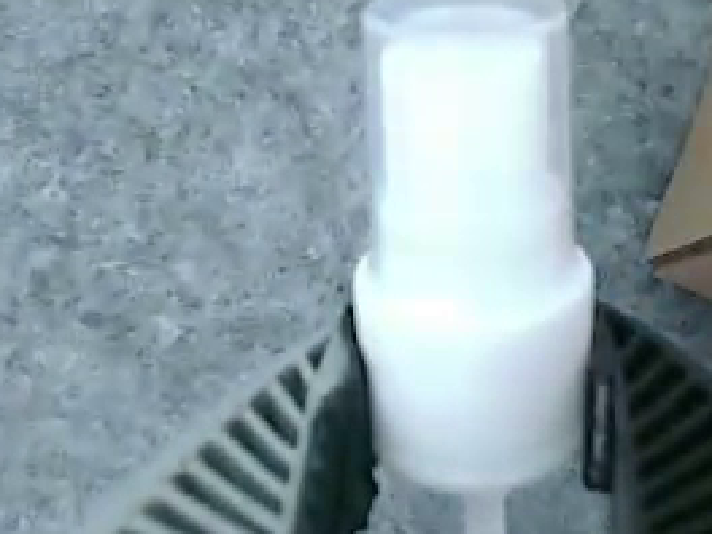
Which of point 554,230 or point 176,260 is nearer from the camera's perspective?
point 554,230

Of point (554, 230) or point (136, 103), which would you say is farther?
point (136, 103)

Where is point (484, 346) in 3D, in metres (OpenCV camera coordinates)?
(0.013, 0.008, 0.121)

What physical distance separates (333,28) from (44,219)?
62 mm

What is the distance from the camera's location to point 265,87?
228mm

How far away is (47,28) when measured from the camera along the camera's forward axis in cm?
22.7

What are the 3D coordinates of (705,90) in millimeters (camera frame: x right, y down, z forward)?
(68, -35, 231)

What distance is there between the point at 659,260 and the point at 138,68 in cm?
10.0

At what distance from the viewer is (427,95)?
112 mm

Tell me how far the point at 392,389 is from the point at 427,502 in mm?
86

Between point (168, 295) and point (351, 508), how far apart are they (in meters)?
0.11

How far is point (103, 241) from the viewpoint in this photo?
0.22 m

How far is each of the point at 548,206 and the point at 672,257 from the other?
0.333ft

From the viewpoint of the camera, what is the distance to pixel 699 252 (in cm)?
20.1

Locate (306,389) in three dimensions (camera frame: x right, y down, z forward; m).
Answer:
(-0.005, 0.012, 0.122)

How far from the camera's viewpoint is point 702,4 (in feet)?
0.79

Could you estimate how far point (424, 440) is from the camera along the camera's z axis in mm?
128

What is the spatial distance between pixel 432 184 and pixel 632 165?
126 mm

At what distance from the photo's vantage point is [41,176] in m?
0.22

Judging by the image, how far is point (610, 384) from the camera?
0.12 m
